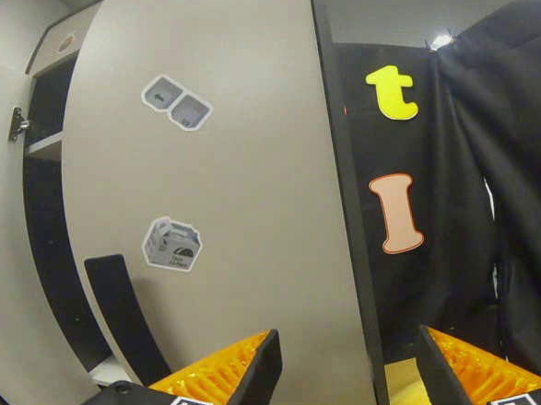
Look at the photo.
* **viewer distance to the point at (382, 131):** 99 centimetres
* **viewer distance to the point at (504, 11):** 55 centimetres
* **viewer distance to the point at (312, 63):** 28 centimetres
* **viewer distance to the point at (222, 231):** 26 centimetres
